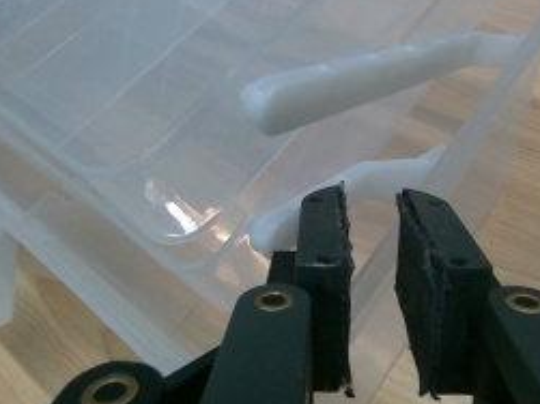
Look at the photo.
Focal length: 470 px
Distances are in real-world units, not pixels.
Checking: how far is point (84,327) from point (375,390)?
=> Somewhere around 0.144 meters.
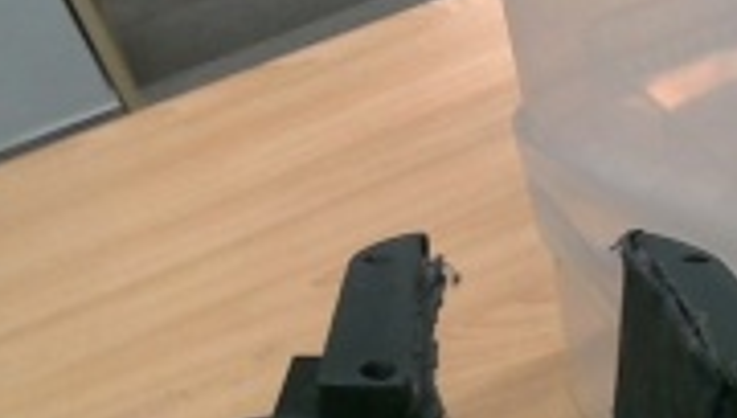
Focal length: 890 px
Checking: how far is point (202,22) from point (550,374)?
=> Somewhere around 1.600 meters.
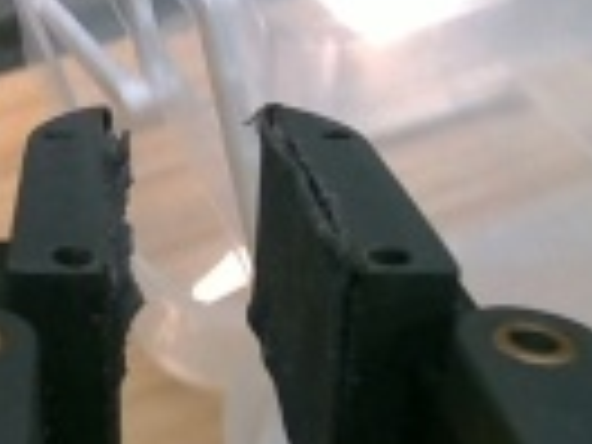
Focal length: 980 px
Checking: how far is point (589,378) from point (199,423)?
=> Somewhere around 0.288 meters.
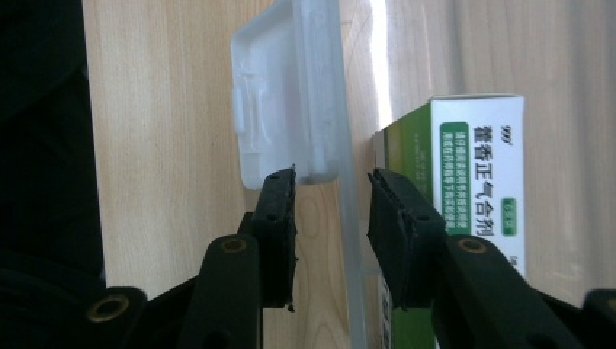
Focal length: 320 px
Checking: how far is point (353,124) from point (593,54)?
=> Somewhere around 0.149 meters.
